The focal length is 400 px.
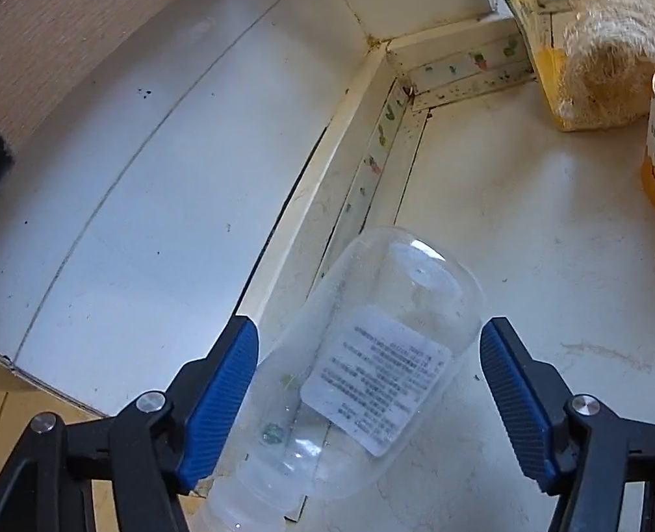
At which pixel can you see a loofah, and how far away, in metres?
(615, 54), 0.105 metres

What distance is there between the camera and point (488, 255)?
0.150 m

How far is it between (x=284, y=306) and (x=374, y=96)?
0.130 m

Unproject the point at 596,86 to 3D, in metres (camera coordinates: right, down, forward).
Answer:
(0.106, -0.069, 0.120)

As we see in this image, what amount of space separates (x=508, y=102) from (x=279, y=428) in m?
0.196

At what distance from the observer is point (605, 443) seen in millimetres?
56

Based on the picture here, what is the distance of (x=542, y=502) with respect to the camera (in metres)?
0.090

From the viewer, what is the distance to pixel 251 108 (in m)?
0.155

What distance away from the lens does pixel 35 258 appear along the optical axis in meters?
0.092

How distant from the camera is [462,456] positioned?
0.371ft

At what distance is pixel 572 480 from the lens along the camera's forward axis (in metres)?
0.054

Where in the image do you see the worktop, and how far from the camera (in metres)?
(595,367), 0.102 metres

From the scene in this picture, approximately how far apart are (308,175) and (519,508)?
156 millimetres

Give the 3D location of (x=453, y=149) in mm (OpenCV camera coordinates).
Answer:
(65, -60, 195)

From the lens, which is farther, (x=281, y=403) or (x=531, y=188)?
(x=531, y=188)

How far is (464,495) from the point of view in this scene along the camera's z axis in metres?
0.105

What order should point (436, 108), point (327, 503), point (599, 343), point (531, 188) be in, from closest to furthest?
1. point (599, 343)
2. point (327, 503)
3. point (531, 188)
4. point (436, 108)

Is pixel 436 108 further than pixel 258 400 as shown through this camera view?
Yes

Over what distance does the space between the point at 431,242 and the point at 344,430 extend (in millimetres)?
87

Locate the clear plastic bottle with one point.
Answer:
(361, 387)
